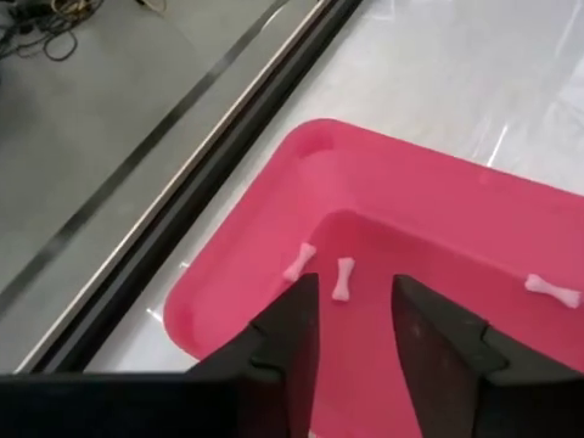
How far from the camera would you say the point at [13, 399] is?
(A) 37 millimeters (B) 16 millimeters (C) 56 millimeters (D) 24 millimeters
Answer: (A)
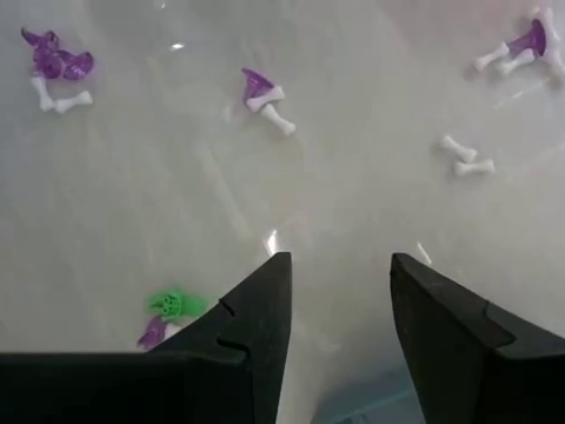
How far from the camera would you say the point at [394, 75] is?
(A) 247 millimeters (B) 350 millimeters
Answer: (A)
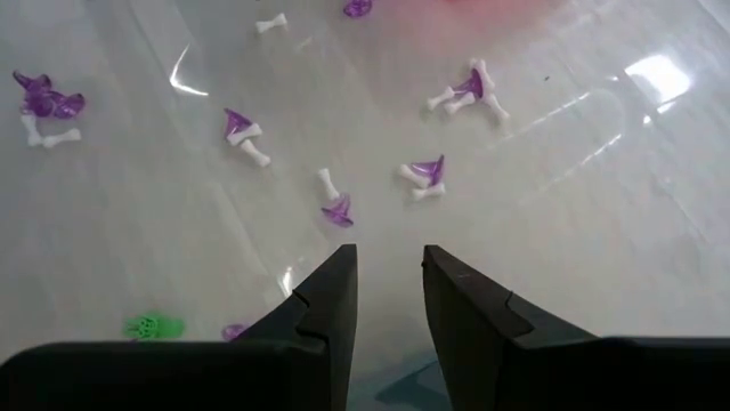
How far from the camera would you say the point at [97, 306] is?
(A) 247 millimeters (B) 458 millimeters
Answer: (A)
